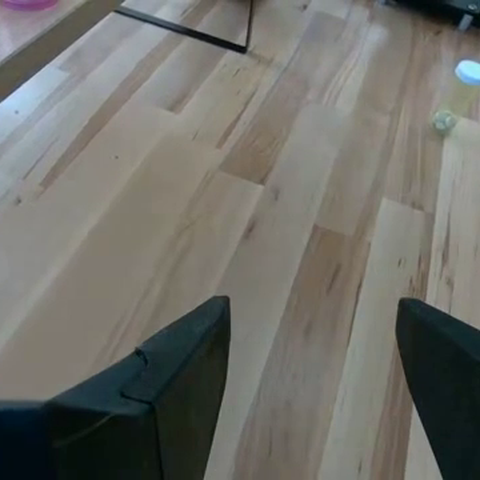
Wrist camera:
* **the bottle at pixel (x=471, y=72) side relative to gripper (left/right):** right
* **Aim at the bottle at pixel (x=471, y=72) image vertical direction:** up
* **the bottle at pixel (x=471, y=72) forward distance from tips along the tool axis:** 0.281 meters
